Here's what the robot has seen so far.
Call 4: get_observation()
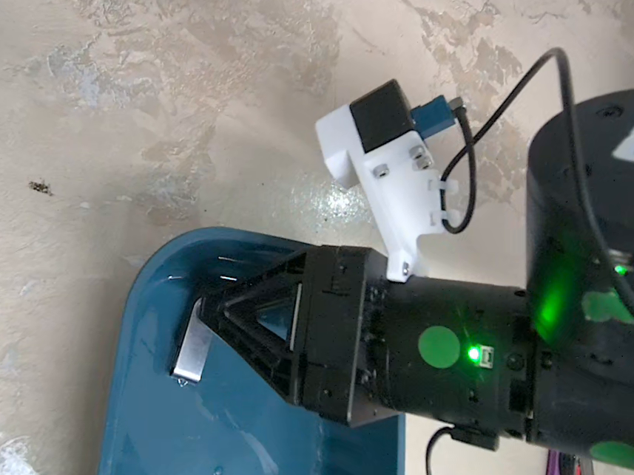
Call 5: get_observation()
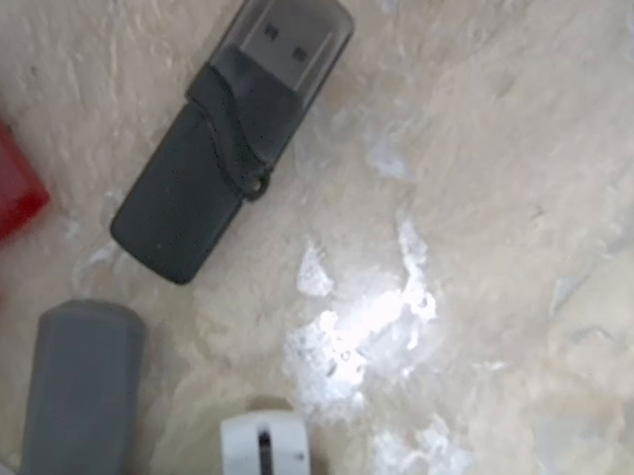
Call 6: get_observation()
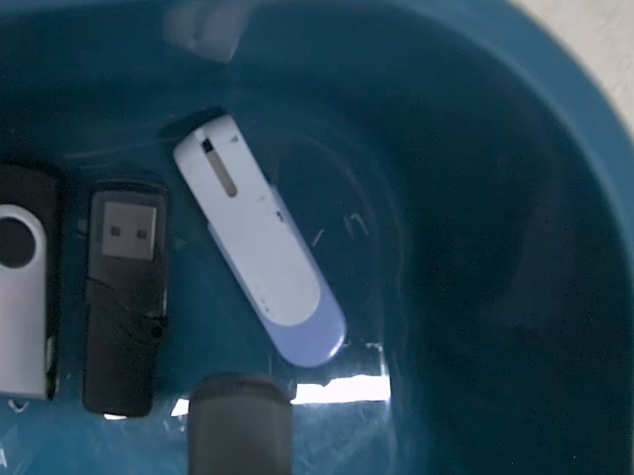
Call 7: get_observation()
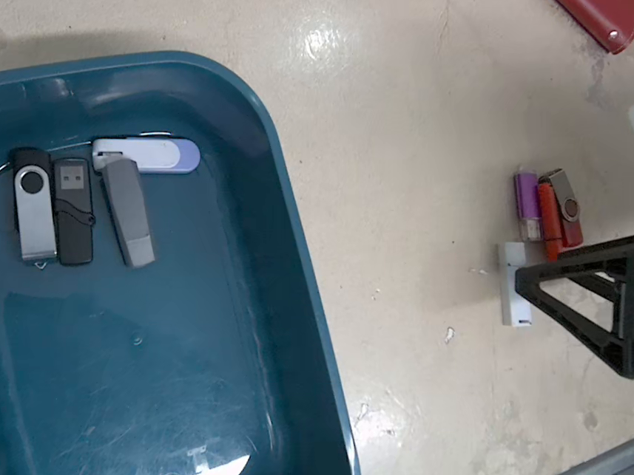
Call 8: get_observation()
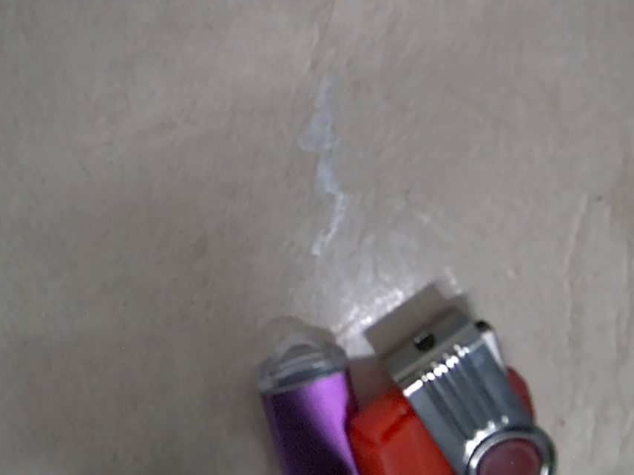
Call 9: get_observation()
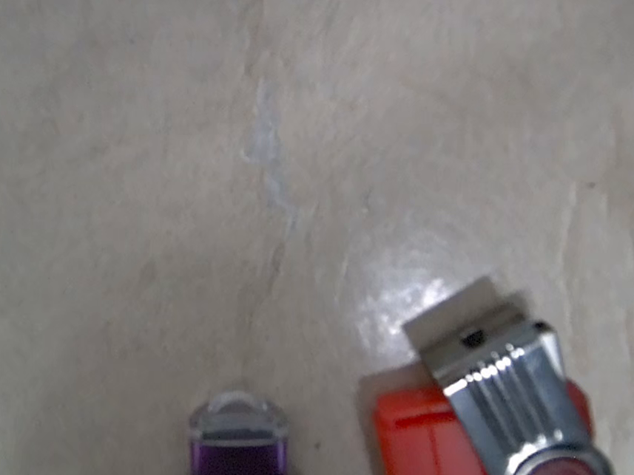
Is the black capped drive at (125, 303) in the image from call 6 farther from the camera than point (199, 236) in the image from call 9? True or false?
True.
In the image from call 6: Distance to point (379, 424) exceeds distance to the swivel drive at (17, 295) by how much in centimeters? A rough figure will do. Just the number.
3
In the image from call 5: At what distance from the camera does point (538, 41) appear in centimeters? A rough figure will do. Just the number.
10
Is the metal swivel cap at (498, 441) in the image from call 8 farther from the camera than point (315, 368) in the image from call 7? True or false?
False.
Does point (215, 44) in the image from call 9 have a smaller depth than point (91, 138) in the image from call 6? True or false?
True.
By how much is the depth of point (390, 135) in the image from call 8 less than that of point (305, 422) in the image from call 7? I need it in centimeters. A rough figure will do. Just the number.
18
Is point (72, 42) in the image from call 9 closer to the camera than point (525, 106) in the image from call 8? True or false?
True.
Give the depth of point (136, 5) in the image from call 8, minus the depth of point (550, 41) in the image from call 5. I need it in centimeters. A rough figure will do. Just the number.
-2
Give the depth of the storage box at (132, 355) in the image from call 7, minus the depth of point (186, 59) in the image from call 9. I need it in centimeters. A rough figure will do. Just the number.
19
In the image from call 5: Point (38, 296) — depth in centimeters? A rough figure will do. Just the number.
8
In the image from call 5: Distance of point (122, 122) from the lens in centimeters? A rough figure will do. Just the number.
8
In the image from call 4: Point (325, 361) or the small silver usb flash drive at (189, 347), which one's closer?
point (325, 361)
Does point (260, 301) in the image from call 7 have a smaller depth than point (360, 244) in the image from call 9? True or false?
False.
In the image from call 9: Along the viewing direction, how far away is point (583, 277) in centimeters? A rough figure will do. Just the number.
9
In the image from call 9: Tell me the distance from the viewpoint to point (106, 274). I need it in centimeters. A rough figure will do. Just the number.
7
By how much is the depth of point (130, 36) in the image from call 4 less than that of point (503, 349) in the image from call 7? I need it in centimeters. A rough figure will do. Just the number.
7
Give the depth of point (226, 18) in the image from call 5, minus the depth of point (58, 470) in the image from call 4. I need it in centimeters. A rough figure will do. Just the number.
-16
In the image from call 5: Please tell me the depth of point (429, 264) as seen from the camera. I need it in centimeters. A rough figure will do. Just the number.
9
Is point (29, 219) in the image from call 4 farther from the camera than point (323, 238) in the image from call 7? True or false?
False.
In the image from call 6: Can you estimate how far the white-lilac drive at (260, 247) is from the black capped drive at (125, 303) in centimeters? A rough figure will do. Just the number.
3
